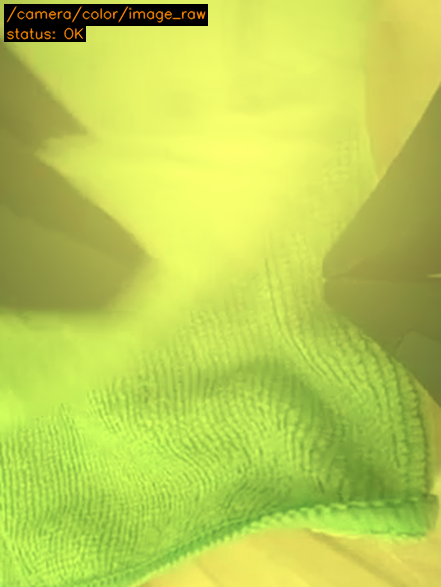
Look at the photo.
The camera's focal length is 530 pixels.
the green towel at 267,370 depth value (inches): 4
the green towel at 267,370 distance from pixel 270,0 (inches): 3
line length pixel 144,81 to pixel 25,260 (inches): 4
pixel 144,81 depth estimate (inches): 5
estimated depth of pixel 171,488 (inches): 5
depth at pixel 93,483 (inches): 5
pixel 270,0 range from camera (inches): 5
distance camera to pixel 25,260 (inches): 2
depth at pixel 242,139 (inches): 5
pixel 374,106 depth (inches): 4
